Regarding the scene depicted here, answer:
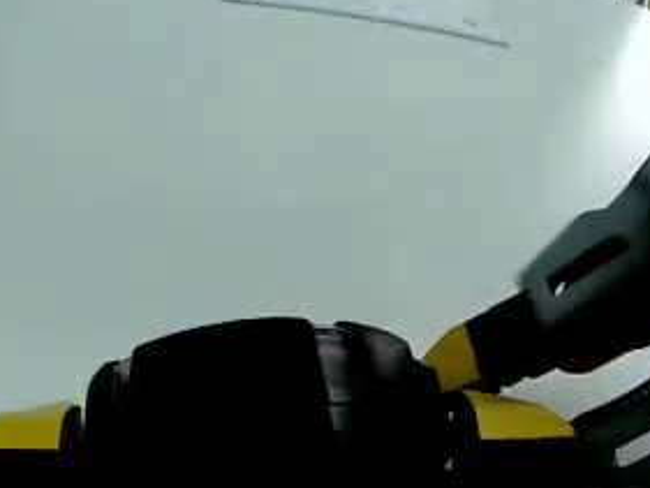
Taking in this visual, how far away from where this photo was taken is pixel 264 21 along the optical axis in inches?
13.40

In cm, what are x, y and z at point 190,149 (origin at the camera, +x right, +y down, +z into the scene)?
(-6.7, -4.6, 23.4)

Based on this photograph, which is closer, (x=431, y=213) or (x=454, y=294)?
(x=454, y=294)

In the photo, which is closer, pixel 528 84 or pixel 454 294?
pixel 454 294

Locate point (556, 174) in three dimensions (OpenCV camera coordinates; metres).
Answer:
(0.162, -0.043, 0.315)

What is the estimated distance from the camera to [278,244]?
0.701 ft

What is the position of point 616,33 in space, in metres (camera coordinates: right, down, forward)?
(0.517, -0.339, 0.688)

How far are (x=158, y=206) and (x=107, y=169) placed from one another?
0.108ft

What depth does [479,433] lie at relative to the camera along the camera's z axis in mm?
89

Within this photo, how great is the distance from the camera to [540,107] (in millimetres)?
377

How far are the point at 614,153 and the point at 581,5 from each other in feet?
1.817

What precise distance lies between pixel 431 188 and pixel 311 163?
0.069 m

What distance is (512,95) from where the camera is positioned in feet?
1.226

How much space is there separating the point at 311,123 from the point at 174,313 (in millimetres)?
143

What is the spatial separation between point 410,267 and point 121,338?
0.424 ft

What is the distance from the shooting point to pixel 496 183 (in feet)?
0.942

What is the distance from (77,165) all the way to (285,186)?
0.101 metres

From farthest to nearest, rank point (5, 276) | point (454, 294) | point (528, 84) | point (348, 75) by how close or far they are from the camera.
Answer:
point (528, 84) > point (348, 75) > point (454, 294) > point (5, 276)

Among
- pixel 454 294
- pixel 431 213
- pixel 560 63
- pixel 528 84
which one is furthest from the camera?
pixel 560 63

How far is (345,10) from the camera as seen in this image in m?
0.390

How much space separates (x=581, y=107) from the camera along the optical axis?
408 millimetres

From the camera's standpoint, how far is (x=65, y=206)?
19.1 cm

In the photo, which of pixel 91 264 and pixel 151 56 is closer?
pixel 91 264
